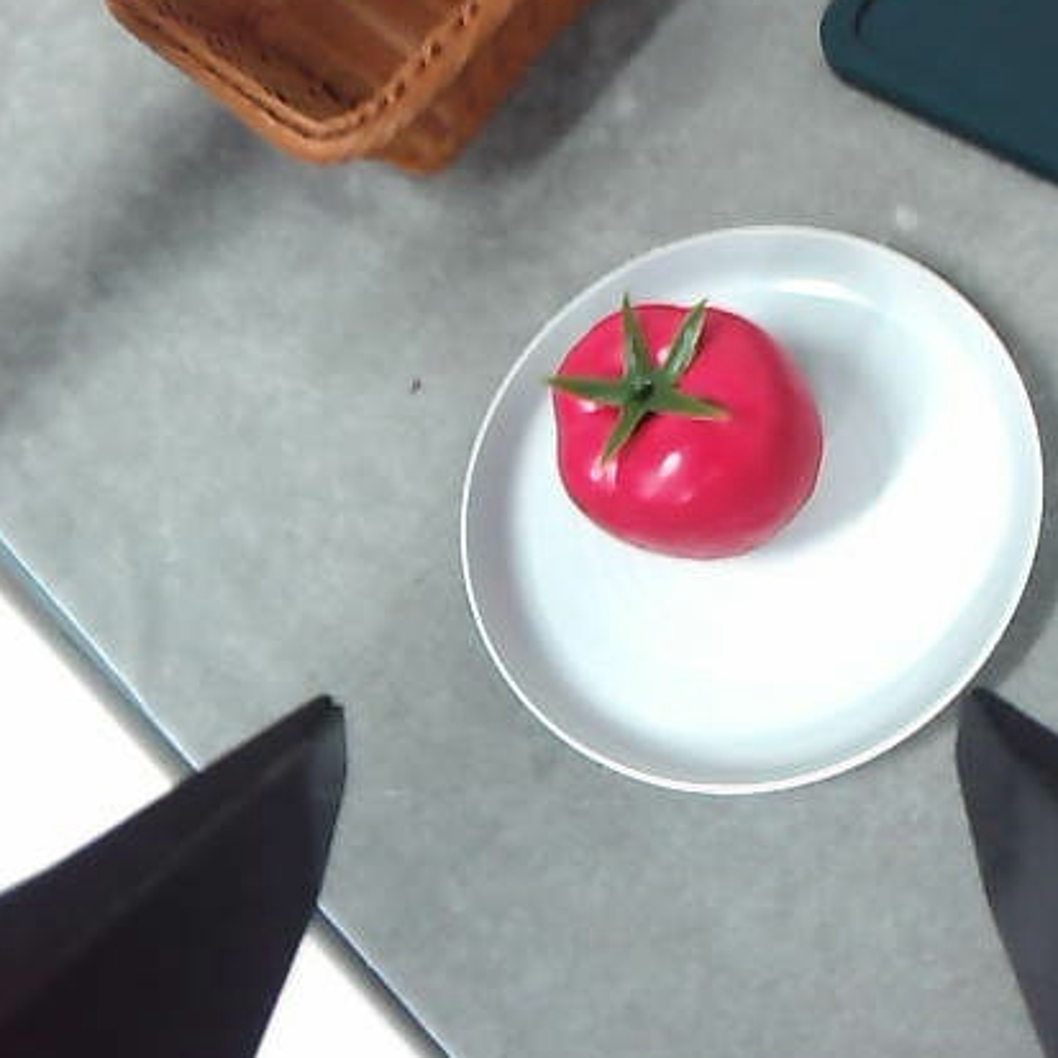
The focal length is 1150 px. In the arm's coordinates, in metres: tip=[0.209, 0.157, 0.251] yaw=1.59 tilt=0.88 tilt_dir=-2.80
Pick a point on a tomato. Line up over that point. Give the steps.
Tomato: at (687, 431)
Where the gripper would land: (941, 901)
Error right in the picture ≈ -0.050 m
Error up in the picture ≈ 0.118 m
Picture right, in the arm's axes = (cos(yaw), sin(yaw)) = (cos(1.59), sin(1.59)) = (-0.019, 1.000)
Picture up, in the arm's axes = (-sin(yaw), cos(yaw)) = (-1.000, -0.019)
Move = error right · picture right + error up · picture up = -0.050 · (-0.019, 1.000) + 0.118 · (-1.000, -0.019) = (-0.117, -0.052) m
Target = tip + move = (0.209, 0.157) + (-0.117, -0.052) = (0.092, 0.105) m
Distance to move = √((-0.117)² + (-0.052)²) = 0.128 m
Lined up before the move (within 0.02 m)? 0.128 ≥ 0.02, so no
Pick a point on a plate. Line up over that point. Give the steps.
Plate: at (887, 613)
Where the gripper would land: (941, 901)
Error right in the picture ≈ -0.006 m
Error up in the picture ≈ 0.079 m
Picture right, in the arm's axes = (cos(yaw), sin(yaw)) = (cos(1.59), sin(1.59)) = (-0.019, 1.000)
Picture up, in the arm's axes = (-sin(yaw), cos(yaw)) = (-1.000, -0.019)
Move = error right · picture right + error up · picture up = -0.006 · (-0.019, 1.000) + 0.079 · (-1.000, -0.019) = (-0.079, -0.008) m
Target = tip + move = (0.209, 0.157) + (-0.079, -0.008) = (0.130, 0.149) m
Distance to move = √((-0.079)² + (-0.008)²) = 0.079 m
Lined up before the move (within 0.02 m)? 0.079 ≥ 0.02, so no
